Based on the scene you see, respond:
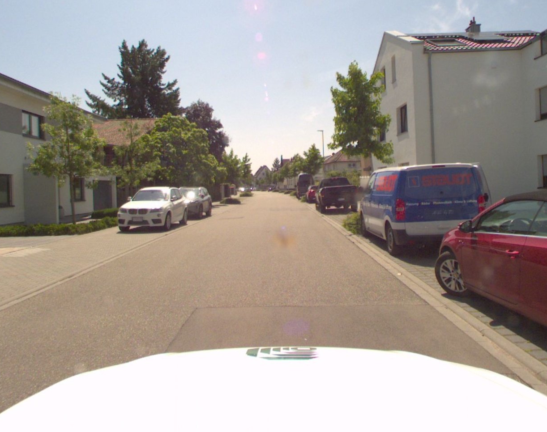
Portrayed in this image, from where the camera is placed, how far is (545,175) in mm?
18589

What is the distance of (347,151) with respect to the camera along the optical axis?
14.2 metres

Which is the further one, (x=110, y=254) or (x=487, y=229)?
(x=110, y=254)

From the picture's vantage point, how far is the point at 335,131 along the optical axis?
46.6ft

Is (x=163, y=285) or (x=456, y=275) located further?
(x=163, y=285)

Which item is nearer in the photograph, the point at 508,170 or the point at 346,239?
the point at 346,239

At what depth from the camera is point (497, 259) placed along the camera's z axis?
4.52 metres

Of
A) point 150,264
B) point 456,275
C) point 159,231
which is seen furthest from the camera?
point 159,231

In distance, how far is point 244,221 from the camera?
20142mm

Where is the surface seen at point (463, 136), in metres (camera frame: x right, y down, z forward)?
(8.61, -3.59, 19.42)

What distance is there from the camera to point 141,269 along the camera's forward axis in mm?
8570

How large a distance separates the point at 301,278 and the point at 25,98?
62.9 feet

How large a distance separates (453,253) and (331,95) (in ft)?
33.3

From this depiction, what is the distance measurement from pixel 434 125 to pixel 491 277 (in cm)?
1613

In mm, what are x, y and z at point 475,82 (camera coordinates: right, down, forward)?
(9162, -5969, 19253)

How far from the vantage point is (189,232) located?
15.6m

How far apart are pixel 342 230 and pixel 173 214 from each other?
268 inches

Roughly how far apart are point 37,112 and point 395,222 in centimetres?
2011

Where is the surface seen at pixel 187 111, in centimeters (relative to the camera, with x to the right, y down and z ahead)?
(-1065, -1292, 5315)

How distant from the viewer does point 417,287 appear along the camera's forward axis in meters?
6.59

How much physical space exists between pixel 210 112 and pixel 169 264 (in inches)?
1868

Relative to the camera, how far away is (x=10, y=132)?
19.4m

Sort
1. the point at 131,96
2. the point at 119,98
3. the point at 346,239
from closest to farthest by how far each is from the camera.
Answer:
the point at 346,239, the point at 131,96, the point at 119,98
